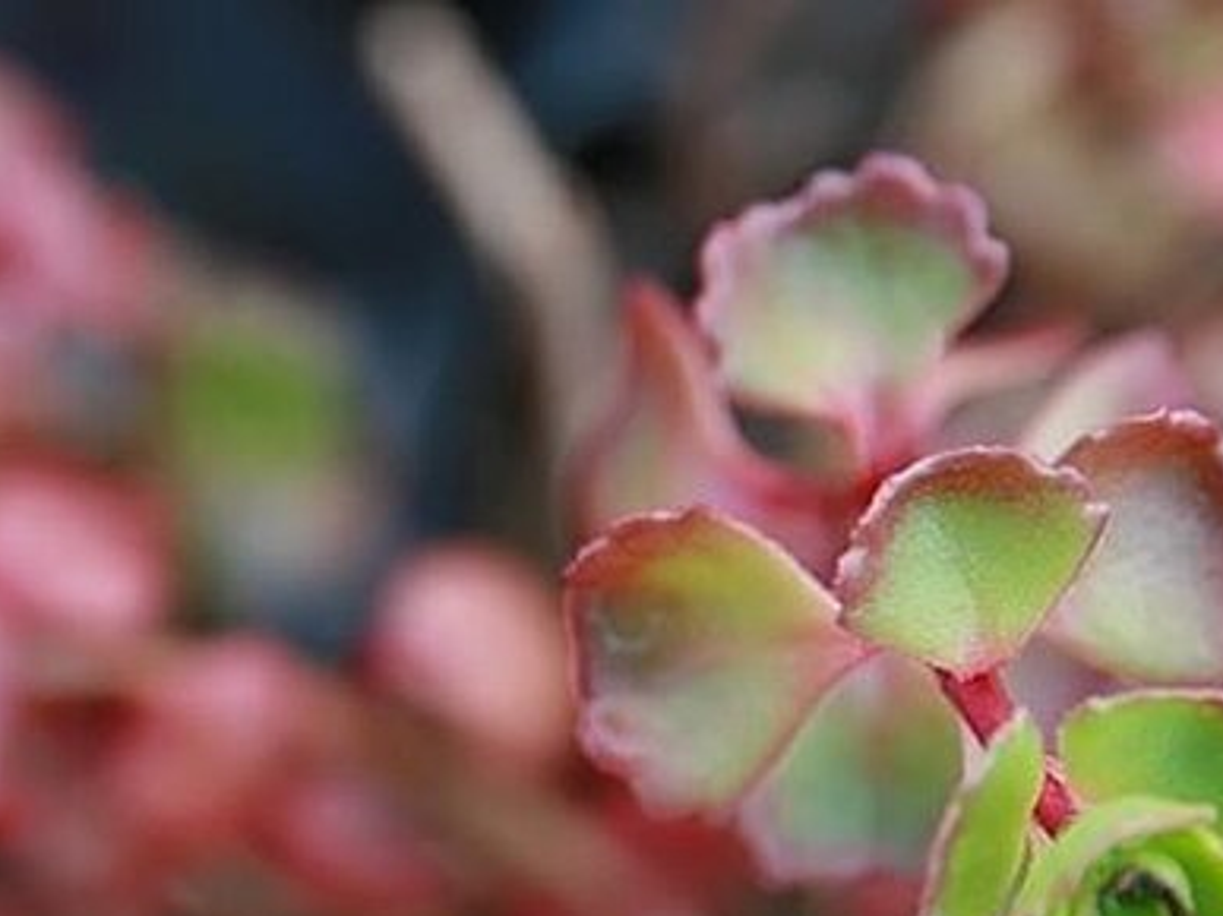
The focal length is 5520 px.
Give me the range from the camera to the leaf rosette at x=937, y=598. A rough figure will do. 22 cm
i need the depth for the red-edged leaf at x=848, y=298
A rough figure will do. 25 cm
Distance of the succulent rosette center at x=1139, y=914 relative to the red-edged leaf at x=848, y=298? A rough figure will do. 5 cm
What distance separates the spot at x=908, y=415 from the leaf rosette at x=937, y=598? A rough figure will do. 3 cm
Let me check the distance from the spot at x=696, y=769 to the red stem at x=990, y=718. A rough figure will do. 2 cm
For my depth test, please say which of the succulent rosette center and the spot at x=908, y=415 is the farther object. the spot at x=908, y=415
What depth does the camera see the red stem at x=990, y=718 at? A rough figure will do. 23 cm
